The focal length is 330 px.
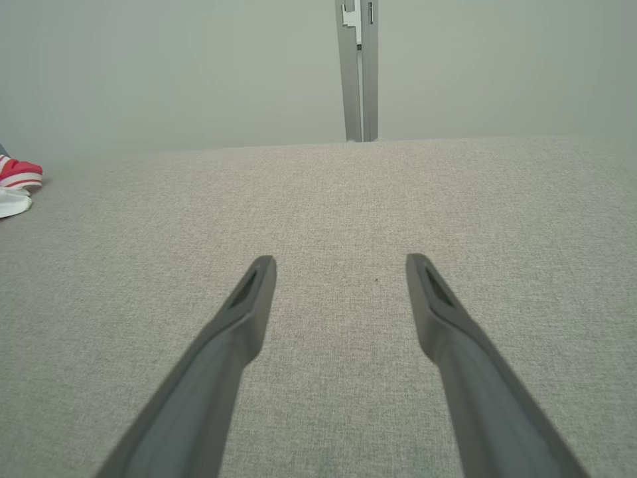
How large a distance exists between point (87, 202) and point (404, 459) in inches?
16.98

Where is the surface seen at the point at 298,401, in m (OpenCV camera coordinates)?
(-0.012, 0.099, 0.196)

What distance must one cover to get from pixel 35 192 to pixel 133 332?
1.162 ft

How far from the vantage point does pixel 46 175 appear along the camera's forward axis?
49.3 centimetres

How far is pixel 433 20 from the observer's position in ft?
1.94

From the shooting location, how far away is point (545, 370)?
7.50 inches

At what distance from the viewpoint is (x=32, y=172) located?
44.7 cm

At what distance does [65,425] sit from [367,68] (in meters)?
0.71

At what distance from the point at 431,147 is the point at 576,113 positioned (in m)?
0.48

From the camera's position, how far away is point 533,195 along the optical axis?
31.2 cm

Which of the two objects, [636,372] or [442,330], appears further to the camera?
[636,372]

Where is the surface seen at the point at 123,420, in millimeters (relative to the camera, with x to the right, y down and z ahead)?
(-122, 114, 203)

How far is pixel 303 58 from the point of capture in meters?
0.67

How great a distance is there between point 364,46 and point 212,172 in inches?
17.16

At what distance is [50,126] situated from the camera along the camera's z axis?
2.787 feet

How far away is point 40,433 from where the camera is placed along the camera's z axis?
0.20m

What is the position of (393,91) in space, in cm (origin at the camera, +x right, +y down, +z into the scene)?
(16.2, -31.5, 68.8)

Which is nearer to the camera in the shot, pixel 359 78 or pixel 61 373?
pixel 61 373

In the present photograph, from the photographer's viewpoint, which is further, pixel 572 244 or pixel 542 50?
pixel 542 50

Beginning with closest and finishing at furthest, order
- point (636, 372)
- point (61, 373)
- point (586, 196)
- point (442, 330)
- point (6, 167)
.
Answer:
point (442, 330) → point (636, 372) → point (61, 373) → point (586, 196) → point (6, 167)

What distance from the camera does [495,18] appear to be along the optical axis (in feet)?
1.88

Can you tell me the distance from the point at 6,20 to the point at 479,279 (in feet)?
3.46

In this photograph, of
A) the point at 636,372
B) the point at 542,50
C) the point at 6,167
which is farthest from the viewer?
the point at 542,50
